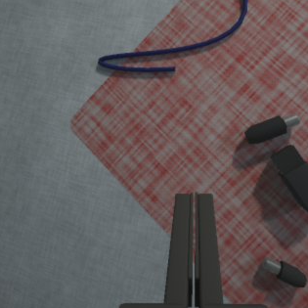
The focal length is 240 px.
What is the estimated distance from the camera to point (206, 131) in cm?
21.3

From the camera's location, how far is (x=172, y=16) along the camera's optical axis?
213mm

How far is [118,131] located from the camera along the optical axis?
238 millimetres

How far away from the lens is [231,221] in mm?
214

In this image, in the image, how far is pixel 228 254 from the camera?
217 millimetres

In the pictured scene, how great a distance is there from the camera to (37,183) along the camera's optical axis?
268 millimetres

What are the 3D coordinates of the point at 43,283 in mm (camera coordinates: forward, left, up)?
(273, 101, -121)

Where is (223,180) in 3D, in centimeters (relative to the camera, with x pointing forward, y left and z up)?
(21.2, -6.4, -2.3)

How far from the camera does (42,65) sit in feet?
0.846

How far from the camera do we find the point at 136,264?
0.243 m

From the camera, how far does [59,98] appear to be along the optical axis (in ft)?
0.836

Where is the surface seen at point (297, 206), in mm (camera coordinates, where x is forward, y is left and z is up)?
(195, -124, -45)
